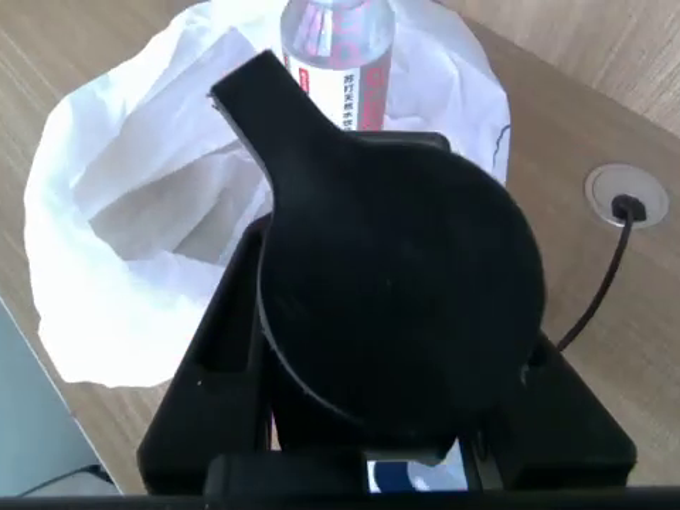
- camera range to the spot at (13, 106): 16.8 inches
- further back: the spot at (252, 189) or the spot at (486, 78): the spot at (252, 189)
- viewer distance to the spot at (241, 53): 13.8 inches
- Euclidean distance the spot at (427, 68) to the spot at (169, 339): 8.6 inches
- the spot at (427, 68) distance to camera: 11.0 inches
